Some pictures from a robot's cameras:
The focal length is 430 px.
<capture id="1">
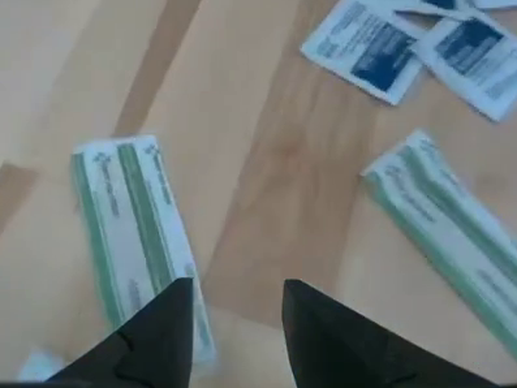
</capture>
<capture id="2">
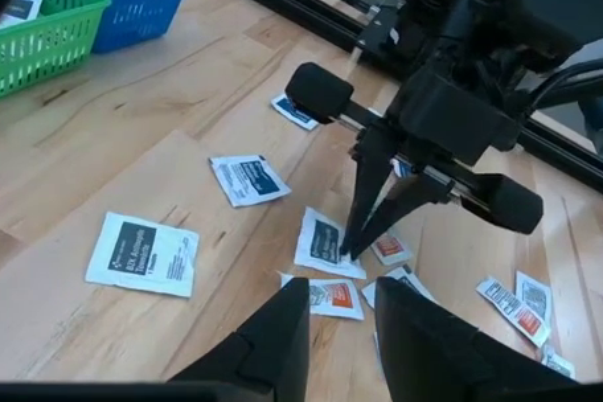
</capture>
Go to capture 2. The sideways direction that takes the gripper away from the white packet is right.
